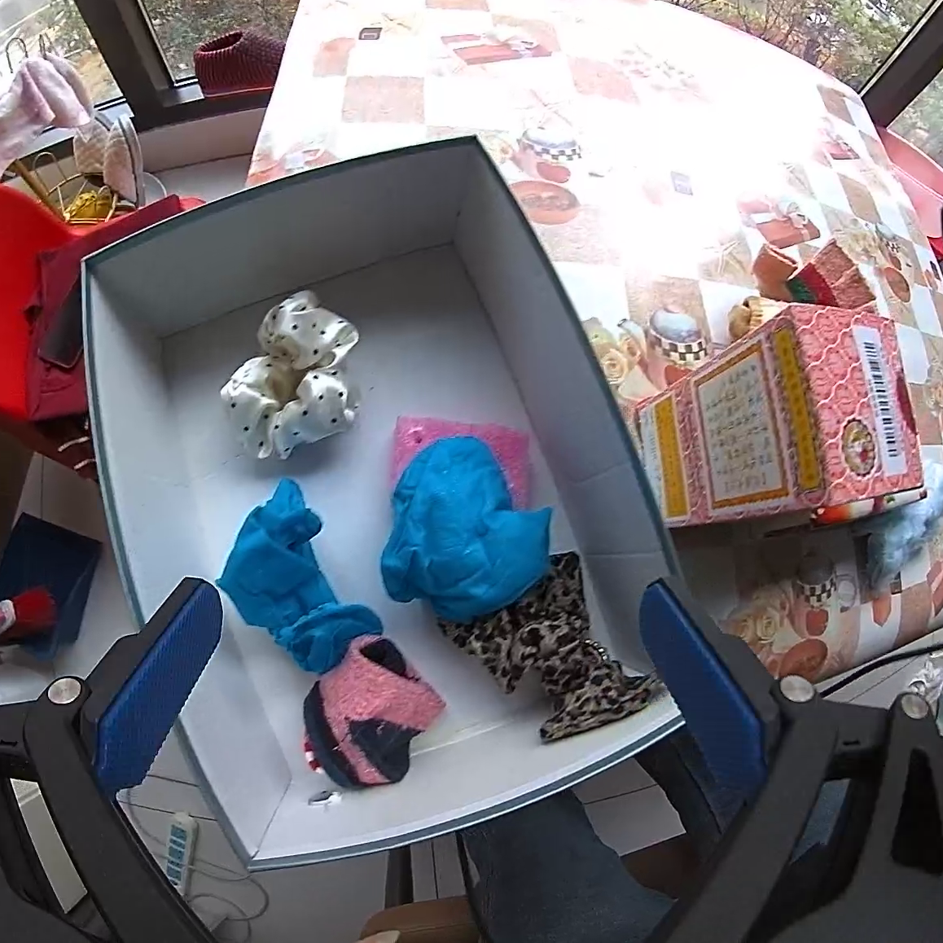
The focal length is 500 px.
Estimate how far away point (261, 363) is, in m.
0.243
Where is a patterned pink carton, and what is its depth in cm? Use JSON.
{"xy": [797, 418], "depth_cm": 14.9}
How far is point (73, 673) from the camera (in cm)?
71.6
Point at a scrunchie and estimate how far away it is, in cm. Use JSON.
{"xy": [286, 396], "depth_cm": 25.2}
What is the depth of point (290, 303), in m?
0.228
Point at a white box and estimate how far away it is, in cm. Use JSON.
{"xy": [417, 243], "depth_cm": 29.2}
